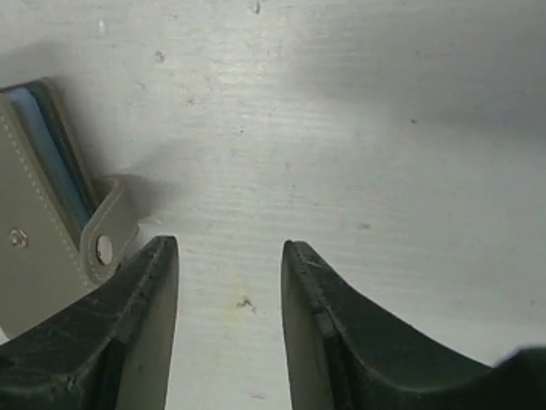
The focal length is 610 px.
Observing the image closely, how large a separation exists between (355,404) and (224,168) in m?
0.156

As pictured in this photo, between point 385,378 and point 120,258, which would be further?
point 120,258

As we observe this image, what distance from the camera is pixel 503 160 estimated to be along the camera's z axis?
0.185m

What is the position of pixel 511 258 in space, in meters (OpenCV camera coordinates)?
(0.076, 0.017, 0.201)

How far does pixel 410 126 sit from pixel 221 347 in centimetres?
12.5

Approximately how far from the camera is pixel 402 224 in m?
0.205

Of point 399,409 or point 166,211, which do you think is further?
point 166,211

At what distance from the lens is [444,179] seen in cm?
19.3

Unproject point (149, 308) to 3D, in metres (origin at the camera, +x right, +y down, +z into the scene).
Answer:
(-0.020, 0.017, 0.098)

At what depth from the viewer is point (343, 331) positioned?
88mm

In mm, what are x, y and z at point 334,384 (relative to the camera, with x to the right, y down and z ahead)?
(7, 21, 73)

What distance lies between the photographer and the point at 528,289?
20.5 cm

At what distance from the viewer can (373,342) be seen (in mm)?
85

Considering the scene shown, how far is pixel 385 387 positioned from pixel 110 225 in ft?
0.555

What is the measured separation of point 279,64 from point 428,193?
0.062m

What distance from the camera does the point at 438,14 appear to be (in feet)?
0.553

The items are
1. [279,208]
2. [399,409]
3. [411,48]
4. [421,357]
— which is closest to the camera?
[399,409]

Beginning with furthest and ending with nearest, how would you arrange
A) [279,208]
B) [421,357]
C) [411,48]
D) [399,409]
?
1. [279,208]
2. [411,48]
3. [421,357]
4. [399,409]

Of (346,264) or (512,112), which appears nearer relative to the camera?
(512,112)

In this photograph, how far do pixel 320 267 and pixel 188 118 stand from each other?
10.2cm

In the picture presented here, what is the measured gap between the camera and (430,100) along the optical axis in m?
0.182

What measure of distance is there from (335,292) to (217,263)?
13.3 cm

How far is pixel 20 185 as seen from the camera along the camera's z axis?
0.685 ft
